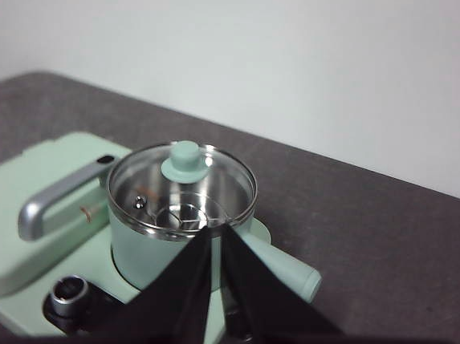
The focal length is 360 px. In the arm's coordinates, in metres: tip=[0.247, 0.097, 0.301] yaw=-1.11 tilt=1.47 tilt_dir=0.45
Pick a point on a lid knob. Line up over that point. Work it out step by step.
Lid knob: pixel (185, 160)
Spot straight below the gripper: below the picture
Error right in the picture ≈ -0.023 m
Error up in the picture ≈ 0.218 m
Picture right, in the arm's axes = (cos(yaw), sin(yaw)) = (cos(-1.11), sin(-1.11)) = (0.445, -0.896)
Picture up, in the arm's axes = (-sin(yaw), cos(yaw)) = (0.896, 0.445)
Move = error right × picture right + error up × picture up = -0.023 × (0.445, -0.896) + 0.218 × (0.896, 0.445) = (0.185, 0.118) m
Goal = tip + move = (0.247, 0.097) + (0.185, 0.118) = (0.432, 0.215) m
Length of the move = √(0.185² + 0.118²) = 0.219 m
Lined up before the move (within 0.02 m)? 0.219 ≥ 0.02, so no
